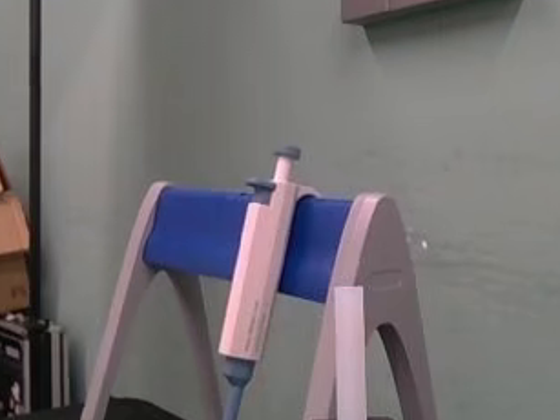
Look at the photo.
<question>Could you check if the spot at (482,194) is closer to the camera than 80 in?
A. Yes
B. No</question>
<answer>A</answer>
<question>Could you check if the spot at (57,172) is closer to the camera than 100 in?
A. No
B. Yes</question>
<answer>B</answer>
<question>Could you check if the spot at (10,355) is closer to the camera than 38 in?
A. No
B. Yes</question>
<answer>A</answer>
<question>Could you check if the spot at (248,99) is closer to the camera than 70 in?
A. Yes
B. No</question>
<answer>A</answer>
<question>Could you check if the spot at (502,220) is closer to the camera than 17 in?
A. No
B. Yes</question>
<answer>A</answer>
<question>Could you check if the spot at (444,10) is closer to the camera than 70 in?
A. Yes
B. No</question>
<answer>A</answer>
